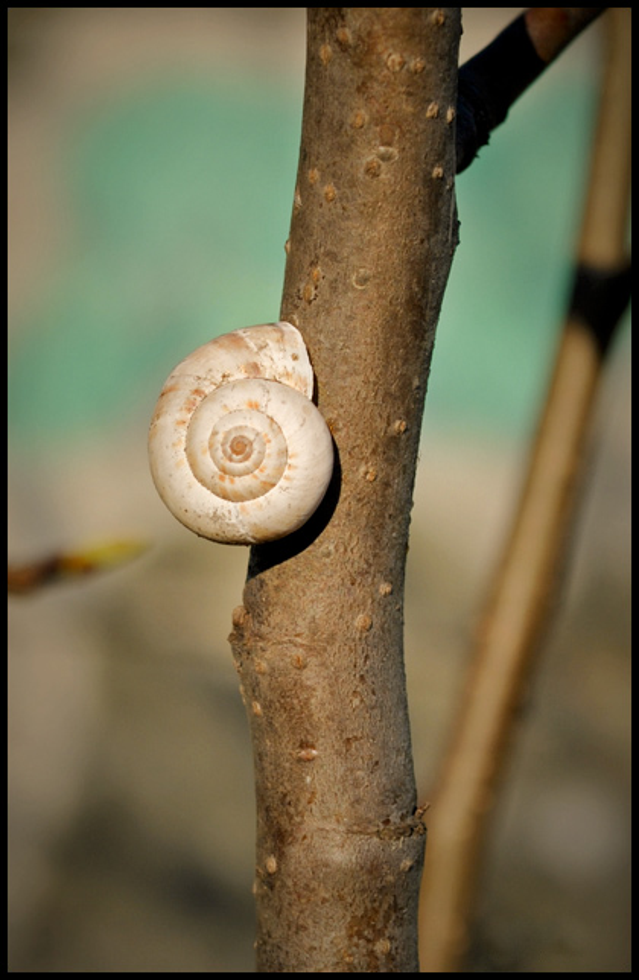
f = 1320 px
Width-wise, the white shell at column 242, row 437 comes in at 1.6 centimeters.
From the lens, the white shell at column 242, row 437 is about 9.7 centimeters away.
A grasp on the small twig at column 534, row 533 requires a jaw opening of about 0.6 centimeters.
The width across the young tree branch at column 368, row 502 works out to 1.1 centimeters.
